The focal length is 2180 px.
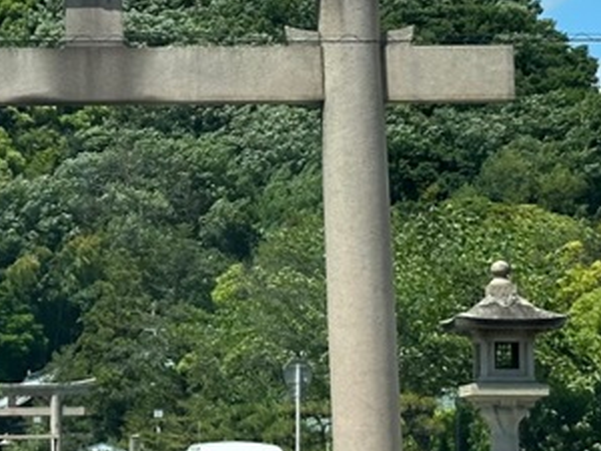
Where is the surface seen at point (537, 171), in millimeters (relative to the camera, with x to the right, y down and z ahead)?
(8468, -1959, 78988)

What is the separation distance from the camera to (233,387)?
51156mm

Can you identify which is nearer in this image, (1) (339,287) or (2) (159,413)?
(1) (339,287)

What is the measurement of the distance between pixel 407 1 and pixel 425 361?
3454cm

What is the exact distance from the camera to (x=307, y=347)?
1809 inches

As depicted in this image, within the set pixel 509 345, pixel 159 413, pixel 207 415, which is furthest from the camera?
pixel 159 413

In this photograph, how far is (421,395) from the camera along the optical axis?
132 feet

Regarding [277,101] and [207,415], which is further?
[207,415]

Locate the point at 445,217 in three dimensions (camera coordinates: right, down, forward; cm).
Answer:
(330, -19, 5020)

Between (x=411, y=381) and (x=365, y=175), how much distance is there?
36.7 feet

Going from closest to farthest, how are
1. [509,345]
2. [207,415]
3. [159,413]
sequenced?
[509,345] → [207,415] → [159,413]

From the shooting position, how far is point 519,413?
2671 cm

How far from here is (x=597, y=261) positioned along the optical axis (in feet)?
189

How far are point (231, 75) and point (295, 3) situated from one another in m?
43.4

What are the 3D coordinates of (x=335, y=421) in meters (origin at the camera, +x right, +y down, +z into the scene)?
(0.46, 2.65, 29.80)

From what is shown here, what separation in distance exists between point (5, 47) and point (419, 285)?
1360 cm

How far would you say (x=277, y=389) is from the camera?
4791cm

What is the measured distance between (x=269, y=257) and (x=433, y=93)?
72.0 feet

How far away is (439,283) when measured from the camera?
41729 mm

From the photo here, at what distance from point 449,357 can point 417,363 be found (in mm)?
594

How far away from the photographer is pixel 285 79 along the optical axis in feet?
99.5

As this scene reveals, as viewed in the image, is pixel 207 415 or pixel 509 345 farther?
pixel 207 415

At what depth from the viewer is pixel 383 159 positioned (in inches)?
1185
